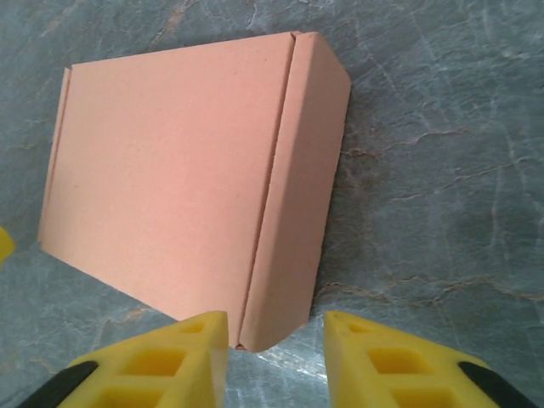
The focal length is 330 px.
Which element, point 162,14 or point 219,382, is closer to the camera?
point 219,382

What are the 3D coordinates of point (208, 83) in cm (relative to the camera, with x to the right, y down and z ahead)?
(-2.4, -4.2, 12.0)

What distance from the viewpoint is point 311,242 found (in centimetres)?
12.6

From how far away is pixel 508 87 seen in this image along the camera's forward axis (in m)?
0.105

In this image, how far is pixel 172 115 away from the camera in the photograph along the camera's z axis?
128 millimetres

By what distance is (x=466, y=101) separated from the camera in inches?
4.40

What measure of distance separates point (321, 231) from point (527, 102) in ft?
0.261

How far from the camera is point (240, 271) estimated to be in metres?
0.105

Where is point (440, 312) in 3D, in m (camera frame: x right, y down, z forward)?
(0.056, 0.038, 0.112)

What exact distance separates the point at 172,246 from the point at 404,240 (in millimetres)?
85

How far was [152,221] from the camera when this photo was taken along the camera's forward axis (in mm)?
130

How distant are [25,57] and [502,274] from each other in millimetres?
407

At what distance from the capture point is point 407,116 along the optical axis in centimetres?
12.2

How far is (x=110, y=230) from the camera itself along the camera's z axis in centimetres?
14.5

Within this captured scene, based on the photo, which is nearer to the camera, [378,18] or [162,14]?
[378,18]

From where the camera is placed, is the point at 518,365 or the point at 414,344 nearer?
the point at 414,344

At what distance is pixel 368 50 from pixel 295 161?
64 millimetres

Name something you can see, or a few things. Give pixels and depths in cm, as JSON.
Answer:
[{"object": "paper box", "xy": [187, 178], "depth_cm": 12.1}]
